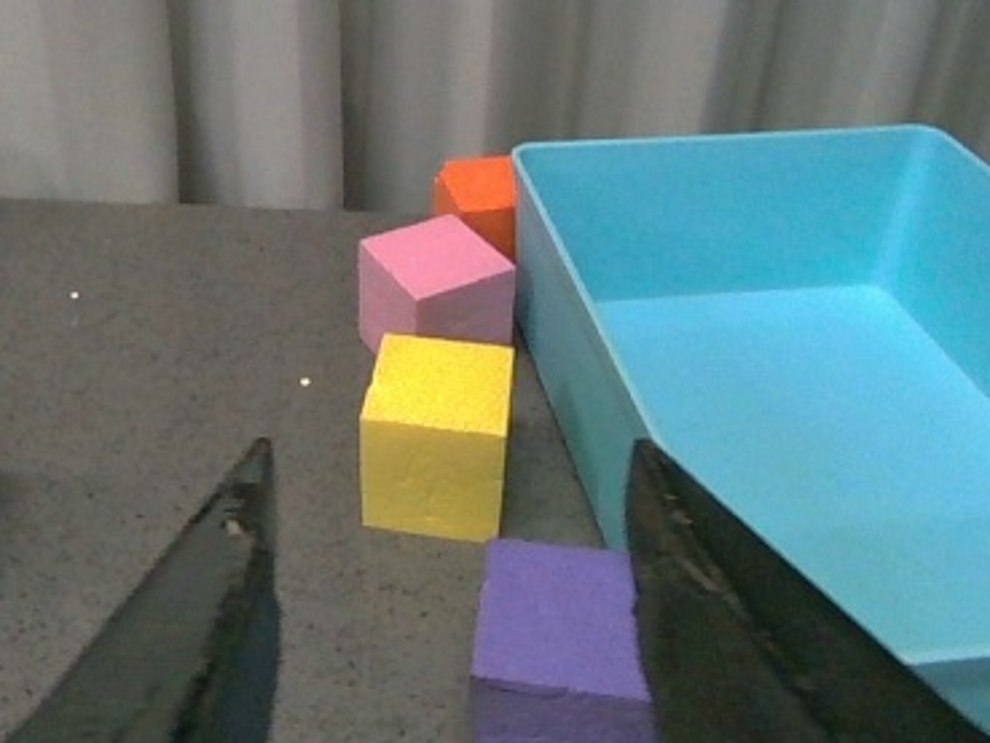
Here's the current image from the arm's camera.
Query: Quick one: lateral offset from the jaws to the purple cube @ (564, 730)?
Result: Right 0.063 meters
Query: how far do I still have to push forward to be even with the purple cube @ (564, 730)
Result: 0.139 meters
